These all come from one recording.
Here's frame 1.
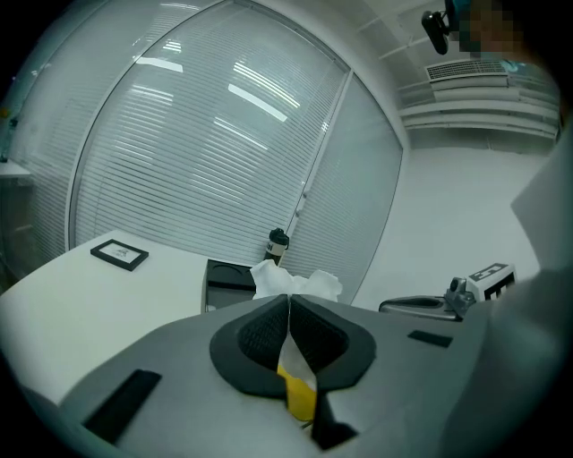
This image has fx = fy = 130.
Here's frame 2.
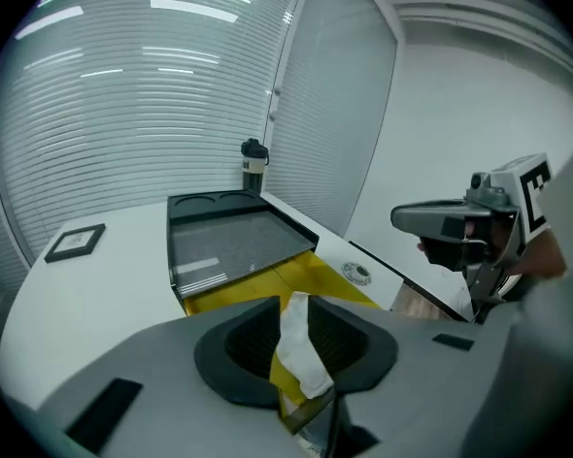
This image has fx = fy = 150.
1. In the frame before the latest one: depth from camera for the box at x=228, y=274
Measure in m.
Approx. 0.31m
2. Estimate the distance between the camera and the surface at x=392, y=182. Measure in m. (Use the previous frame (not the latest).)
Approx. 1.12m
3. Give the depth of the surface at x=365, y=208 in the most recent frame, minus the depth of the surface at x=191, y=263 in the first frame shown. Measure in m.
0.85m
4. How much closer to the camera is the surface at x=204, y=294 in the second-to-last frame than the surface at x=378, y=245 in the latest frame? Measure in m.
1.02m
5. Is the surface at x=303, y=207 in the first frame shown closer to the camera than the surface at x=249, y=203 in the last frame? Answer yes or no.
No
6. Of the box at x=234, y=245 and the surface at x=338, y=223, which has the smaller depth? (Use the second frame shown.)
The box at x=234, y=245
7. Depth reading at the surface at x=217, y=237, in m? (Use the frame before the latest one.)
Approx. 0.52m
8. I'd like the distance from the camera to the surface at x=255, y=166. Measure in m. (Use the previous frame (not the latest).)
Approx. 0.53m
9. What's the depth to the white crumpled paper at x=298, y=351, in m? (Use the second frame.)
Approx. 0.13m
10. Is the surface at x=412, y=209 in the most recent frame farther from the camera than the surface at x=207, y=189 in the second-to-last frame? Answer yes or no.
No
